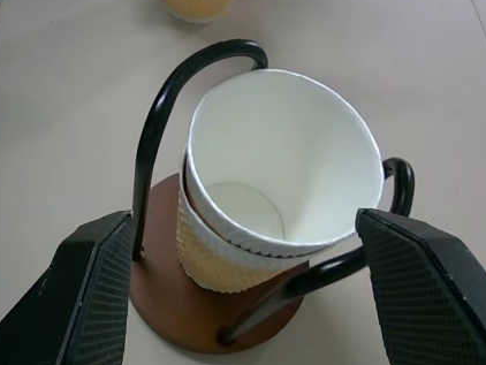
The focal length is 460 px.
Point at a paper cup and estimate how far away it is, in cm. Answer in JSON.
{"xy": [285, 166], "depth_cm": 21.7}
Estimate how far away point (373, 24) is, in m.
0.368
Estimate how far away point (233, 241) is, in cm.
15.7
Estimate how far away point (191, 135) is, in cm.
15.5
